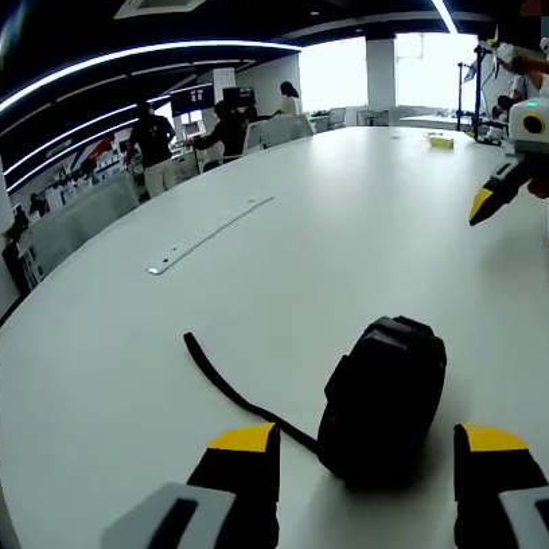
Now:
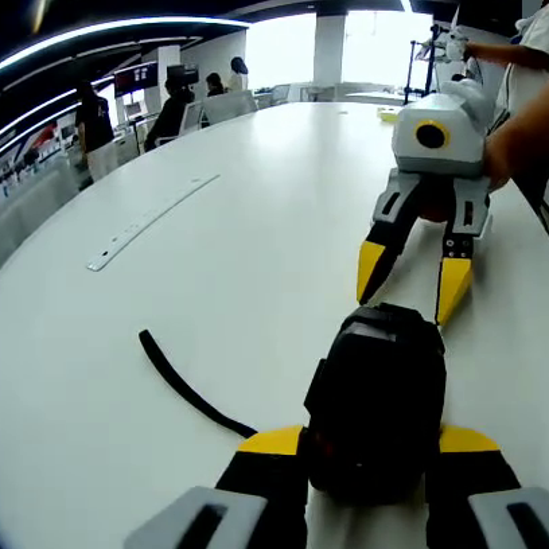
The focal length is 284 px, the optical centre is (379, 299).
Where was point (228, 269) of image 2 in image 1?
[278, 279]
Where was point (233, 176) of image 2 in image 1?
[288, 198]
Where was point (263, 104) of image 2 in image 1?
[320, 127]
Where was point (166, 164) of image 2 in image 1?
[225, 183]
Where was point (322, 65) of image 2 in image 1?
[375, 88]
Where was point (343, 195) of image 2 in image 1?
[388, 217]
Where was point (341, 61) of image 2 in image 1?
[394, 84]
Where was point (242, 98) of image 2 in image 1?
[298, 122]
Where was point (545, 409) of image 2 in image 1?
out of view
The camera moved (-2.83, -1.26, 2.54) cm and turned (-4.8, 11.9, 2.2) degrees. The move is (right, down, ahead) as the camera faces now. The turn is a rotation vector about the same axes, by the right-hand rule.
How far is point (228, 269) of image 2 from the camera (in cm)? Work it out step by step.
Match in image 1: (278, 279)
Lens distortion: too large to triangulate
Depth ~ 24.5 cm
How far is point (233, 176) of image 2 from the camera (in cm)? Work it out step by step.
Match in image 1: (288, 198)
Lens distortion: too large to triangulate
Depth ~ 42.3 cm
